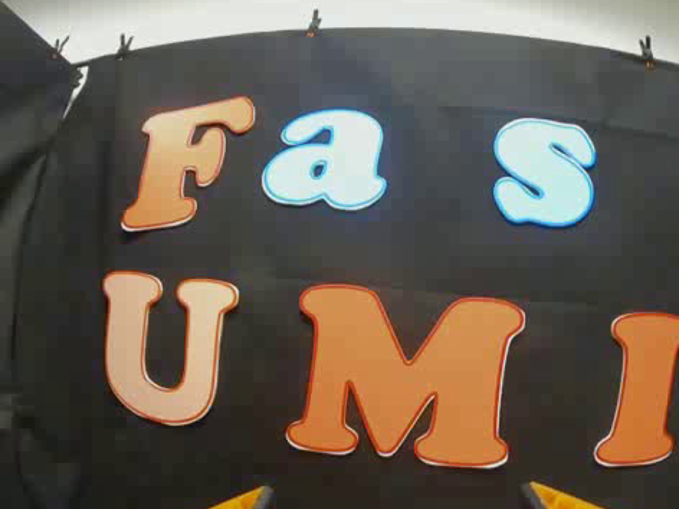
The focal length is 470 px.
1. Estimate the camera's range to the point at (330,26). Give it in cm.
94.3 cm.
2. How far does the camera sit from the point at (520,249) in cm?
69.8 cm from the camera.
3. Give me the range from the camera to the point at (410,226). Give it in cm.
The depth is 74.2 cm.
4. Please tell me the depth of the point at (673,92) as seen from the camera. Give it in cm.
It's 72.4 cm away.
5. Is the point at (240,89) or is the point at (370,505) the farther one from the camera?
Farther: the point at (240,89)
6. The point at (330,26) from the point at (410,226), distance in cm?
Around 59.1 cm, point to point.
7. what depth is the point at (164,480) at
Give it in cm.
Depth: 71.3 cm.
